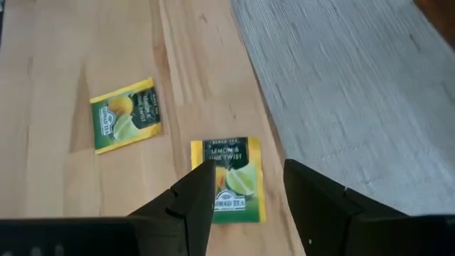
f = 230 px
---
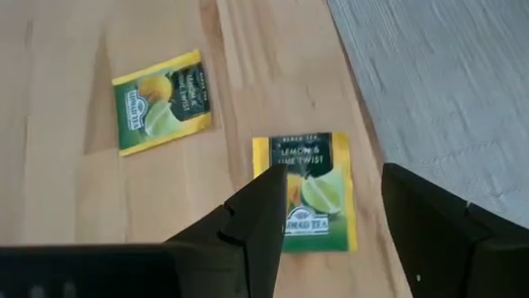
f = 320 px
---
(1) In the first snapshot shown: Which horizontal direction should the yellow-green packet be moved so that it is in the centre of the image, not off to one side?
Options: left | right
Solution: right
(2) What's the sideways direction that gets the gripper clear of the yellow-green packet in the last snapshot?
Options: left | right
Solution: right
